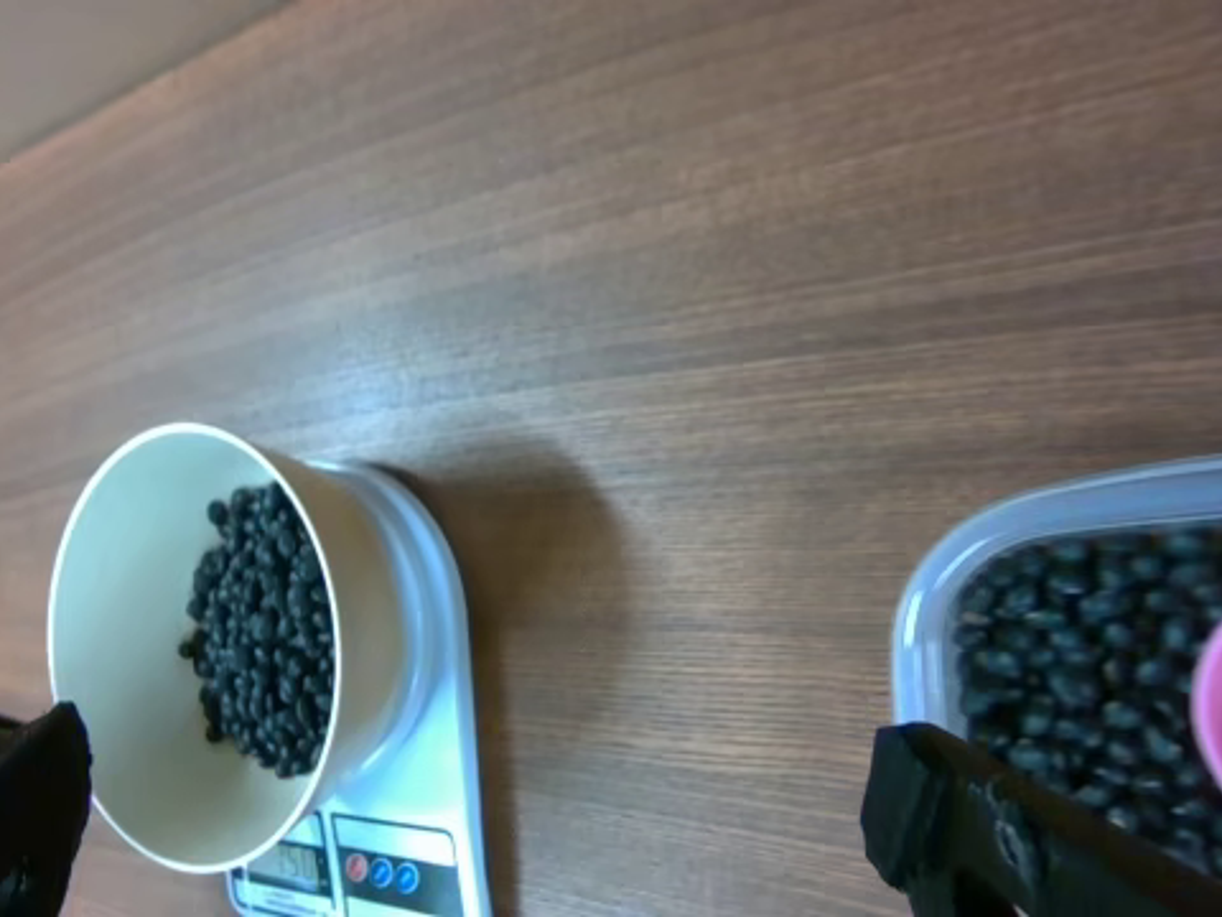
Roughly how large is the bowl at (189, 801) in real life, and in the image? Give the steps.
True span: about 16.4 cm
Edges: (147, 431), (295, 821)
Span in pixels = sqrt((295 - 147)^2 + (821 - 431)^2) = 417 px
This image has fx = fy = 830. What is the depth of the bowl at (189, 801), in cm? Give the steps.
Distance from the camera = focal length * true span / span in pixels = 830 * 16.4 / 417 = 32.6 cm
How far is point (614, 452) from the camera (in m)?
0.33
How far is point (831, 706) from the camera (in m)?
0.29
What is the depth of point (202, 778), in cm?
35.2
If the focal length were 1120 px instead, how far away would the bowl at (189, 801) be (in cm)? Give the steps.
Distance from the camera = focal length * true span / span in pixels = 1120 * 16.4 / 417 = 44.0 cm
